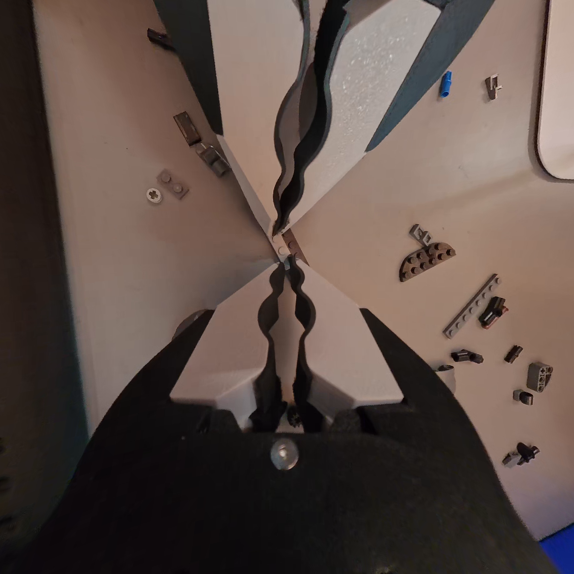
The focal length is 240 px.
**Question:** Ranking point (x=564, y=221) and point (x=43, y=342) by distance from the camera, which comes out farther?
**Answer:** Point (x=564, y=221).

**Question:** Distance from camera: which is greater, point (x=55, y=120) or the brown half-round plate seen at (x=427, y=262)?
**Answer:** The brown half-round plate seen at (x=427, y=262).

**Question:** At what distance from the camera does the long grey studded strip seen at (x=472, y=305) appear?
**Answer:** 7.4 inches.

